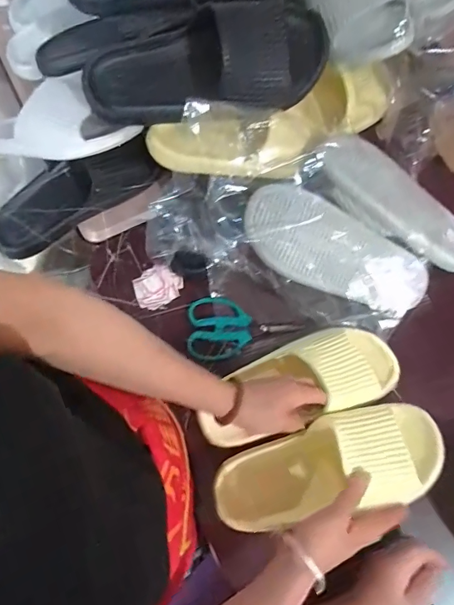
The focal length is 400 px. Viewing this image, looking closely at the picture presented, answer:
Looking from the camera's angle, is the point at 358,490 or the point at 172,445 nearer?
the point at 172,445

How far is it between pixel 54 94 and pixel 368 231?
1.424 ft

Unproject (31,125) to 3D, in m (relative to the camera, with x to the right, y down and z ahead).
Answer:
(-0.246, -0.222, 0.504)

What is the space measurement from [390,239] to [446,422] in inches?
10.26

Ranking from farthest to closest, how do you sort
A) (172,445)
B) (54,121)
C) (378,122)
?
(378,122), (54,121), (172,445)

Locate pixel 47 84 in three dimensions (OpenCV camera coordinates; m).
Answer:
(-0.231, -0.280, 0.514)

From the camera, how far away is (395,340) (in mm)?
588

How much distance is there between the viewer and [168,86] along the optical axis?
0.47 meters

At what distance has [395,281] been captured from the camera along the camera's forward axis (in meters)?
0.53

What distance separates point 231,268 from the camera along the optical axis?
0.56 meters

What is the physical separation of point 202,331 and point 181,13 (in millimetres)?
381

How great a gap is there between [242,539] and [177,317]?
1.092 ft

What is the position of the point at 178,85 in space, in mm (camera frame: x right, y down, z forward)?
(-57, -256, 471)

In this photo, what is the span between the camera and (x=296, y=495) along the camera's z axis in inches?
17.79

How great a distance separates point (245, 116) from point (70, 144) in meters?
0.21

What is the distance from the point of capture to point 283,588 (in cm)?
34.6

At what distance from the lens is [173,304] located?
553 millimetres

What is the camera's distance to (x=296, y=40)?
0.45 m

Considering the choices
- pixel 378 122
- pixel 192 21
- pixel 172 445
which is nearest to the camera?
pixel 172 445

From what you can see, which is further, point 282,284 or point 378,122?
point 378,122

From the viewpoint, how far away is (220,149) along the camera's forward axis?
19.12 inches

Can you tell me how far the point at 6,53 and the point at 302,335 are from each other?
1.937 feet

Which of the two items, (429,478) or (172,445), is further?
(429,478)
